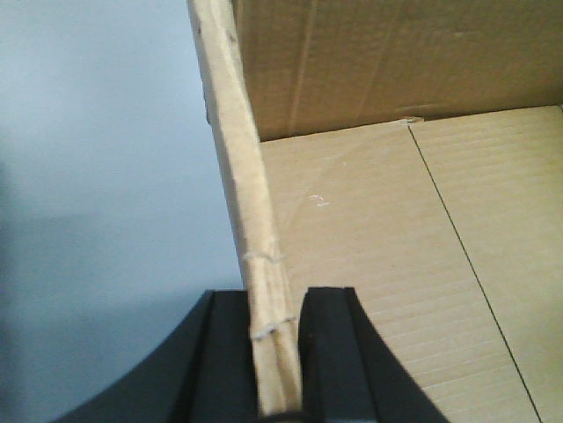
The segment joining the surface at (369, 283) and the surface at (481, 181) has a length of 124 mm.
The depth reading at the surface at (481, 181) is 330 mm.
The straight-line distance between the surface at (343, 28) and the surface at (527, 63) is 160 mm.
